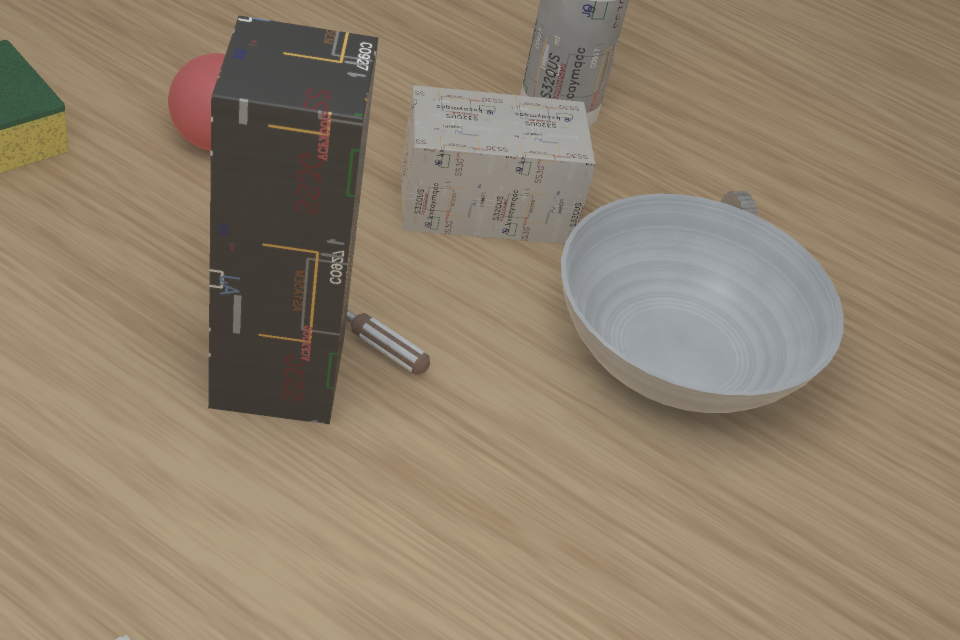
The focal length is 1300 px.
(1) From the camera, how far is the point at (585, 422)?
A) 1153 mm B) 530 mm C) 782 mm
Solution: C)
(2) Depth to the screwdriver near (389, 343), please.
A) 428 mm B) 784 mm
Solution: B)
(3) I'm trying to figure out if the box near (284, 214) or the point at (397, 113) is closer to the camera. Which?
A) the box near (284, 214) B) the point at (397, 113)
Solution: A)
